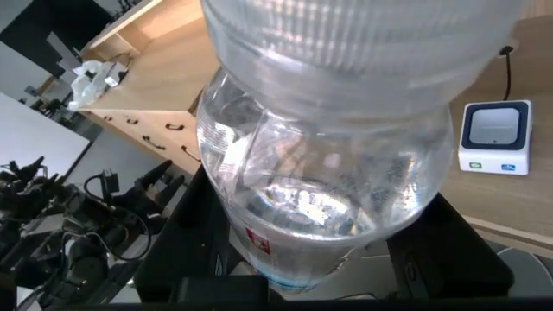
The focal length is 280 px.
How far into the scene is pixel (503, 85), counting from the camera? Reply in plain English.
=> 56.1cm from the camera.
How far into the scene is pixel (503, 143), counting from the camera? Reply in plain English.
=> 44.6cm from the camera.
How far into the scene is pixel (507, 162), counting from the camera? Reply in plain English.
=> 45.0cm from the camera.
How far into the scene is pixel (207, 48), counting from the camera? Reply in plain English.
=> 97.2cm from the camera.
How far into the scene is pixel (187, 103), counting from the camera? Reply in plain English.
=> 83.7cm from the camera.
